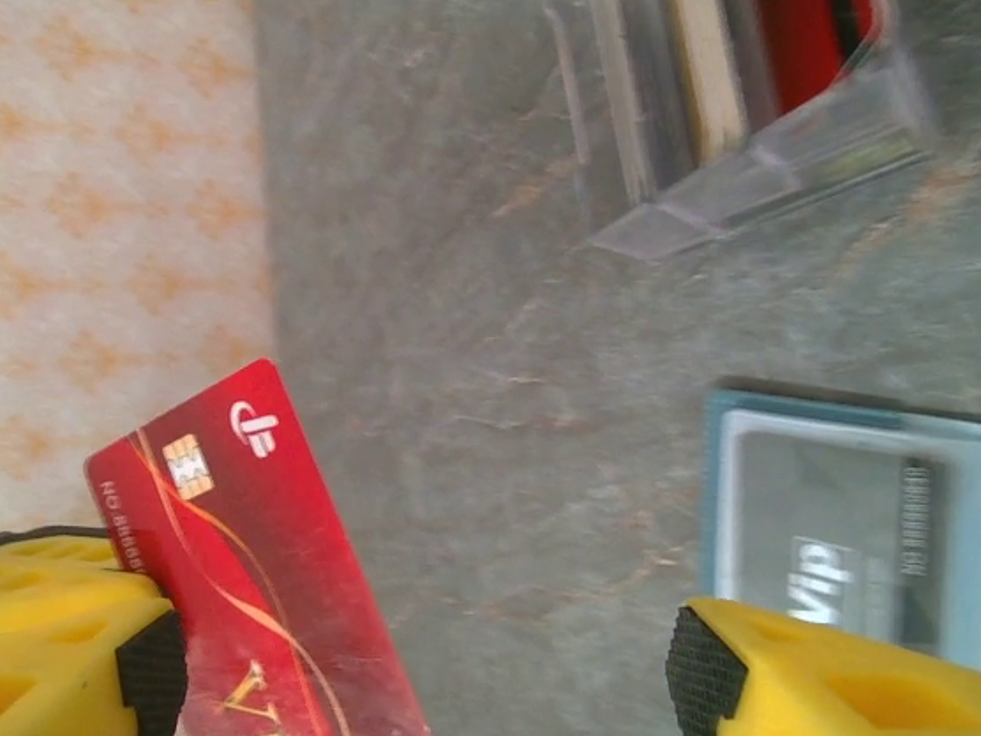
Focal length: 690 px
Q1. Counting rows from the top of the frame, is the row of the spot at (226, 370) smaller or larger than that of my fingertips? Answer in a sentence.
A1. The row number is smaller for the spot at (226, 370).

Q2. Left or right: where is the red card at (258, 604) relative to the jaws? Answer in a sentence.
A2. The red card at (258, 604) is positioned to the gripper's left.

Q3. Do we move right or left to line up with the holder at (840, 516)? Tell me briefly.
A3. Measured against the claw, the holder at (840, 516) lies right.

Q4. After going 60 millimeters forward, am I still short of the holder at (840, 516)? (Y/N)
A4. Y

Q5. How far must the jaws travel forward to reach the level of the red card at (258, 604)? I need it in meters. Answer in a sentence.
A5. The gripper's remaining advance to be level with the red card at (258, 604) is 0.023 meters.

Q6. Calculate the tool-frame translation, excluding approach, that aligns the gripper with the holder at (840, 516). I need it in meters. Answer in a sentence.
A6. The gripper should go 0.112 meters to the right and 0.044 meters down.

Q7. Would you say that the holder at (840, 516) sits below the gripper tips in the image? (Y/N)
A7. N.

